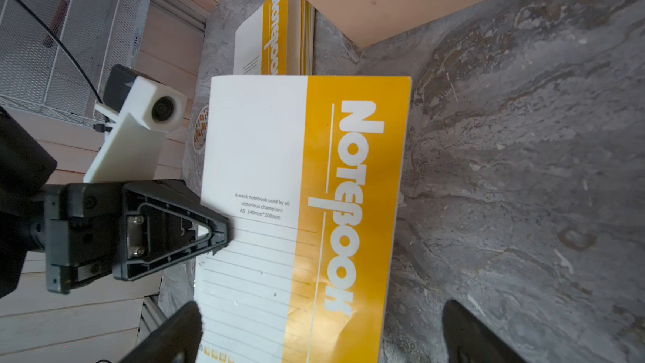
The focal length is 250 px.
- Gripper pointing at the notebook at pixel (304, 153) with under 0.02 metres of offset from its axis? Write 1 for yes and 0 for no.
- 0
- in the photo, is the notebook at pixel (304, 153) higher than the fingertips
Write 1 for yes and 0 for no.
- 1
